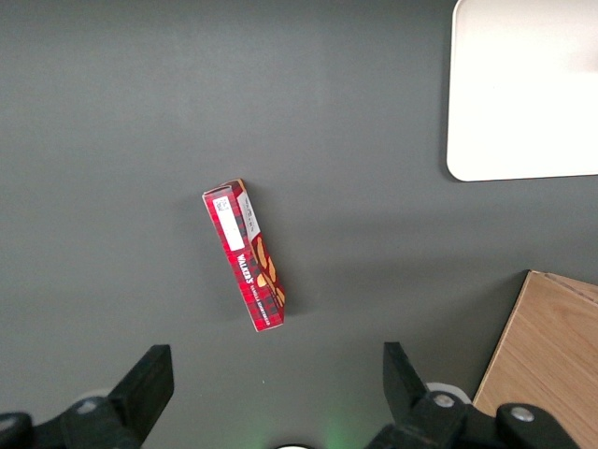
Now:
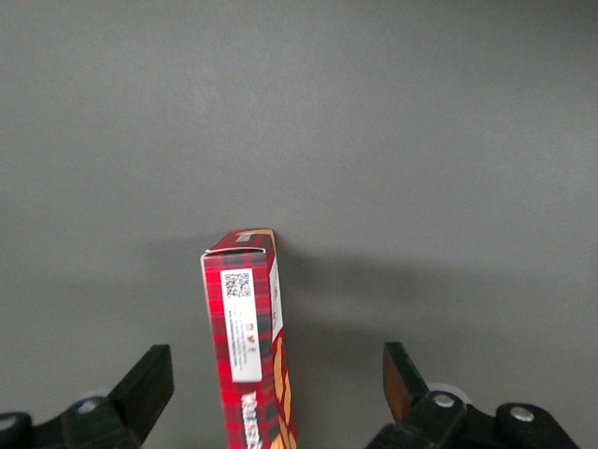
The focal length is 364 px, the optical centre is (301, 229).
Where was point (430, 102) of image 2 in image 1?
[310, 84]
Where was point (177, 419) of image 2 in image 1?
[217, 296]
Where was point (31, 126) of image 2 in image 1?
[98, 152]
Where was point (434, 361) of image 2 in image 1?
[352, 232]
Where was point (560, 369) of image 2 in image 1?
[425, 221]
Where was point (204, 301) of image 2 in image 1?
[214, 227]
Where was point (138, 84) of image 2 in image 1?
[148, 115]
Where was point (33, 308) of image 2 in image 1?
[124, 251]
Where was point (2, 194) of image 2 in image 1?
[93, 192]
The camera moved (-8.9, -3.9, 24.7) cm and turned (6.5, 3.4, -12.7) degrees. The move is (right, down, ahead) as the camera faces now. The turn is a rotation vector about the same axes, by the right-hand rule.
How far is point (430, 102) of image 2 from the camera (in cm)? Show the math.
In image 1: (310, 84)
Lens distortion: small
Without the rotation = (310, 84) rotated by (-6.5, -3.4, 12.7) degrees = (315, 133)
Shift in x = 315 - 430 = -115 px
Pixels from centre = 315 - 301 = 14 px
Depth = (focal length × move right - pixels from centre × move ahead) / shift = (364 × (-8.9) - 14 × 24.7) / (-115) = (-3239.6 - 345.8) / (-115) = -3585.4 / (-115) = 31.2 cm
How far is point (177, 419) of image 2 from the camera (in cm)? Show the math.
In image 1: (217, 296)
Lens distortion: small
Without the rotation = (217, 296) rotated by (-6.5, -3.4, 12.7) degrees = (174, 317)
Shift in y = 317 - 419 = -102 px
Pixels from centre = 317 - 229 = 88 px
Depth = (focal length × move down - pixels from centre × move ahead) / shift = (364 × (-3.9) - 88 × 24.7) / (-102) = (-1419.6 - 2173.6) / (-102) = -3593.2 / (-102) = 35.2 cm
